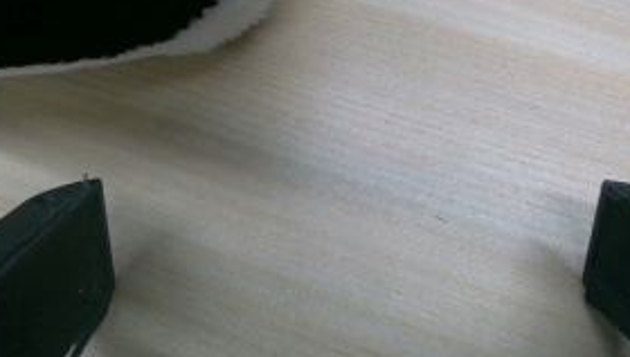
In camera coordinates, the point at 579,21 has a depth of 0.131 metres.
In camera coordinates, the point at 599,349 has a depth of 0.096 metres.
In camera coordinates, the point at 619,297 has a depth of 0.083 metres.
In camera coordinates, the point at 487,284 has a depth of 0.100 metres.
In camera coordinates, the point at 390,72 has a depth of 0.122 metres.
In camera coordinates, the point at 95,295 has a depth of 0.077 metres.
